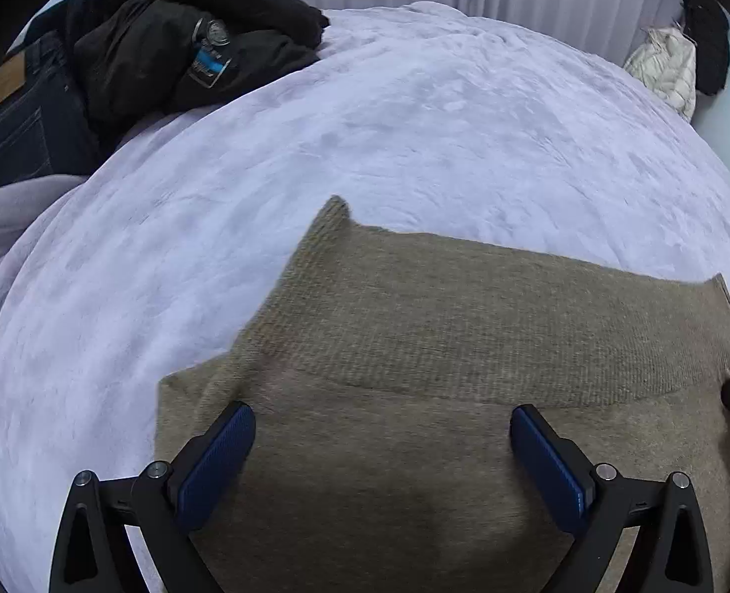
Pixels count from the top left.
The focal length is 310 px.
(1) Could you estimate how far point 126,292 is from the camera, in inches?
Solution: The depth is 5.6 in.
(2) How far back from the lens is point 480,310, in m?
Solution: It's about 0.119 m away.
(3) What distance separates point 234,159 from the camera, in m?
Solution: It's about 0.206 m away.
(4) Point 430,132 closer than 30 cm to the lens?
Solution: Yes.
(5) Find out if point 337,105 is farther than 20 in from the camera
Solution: No.
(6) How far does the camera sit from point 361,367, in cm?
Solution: Maybe 10.7 cm.
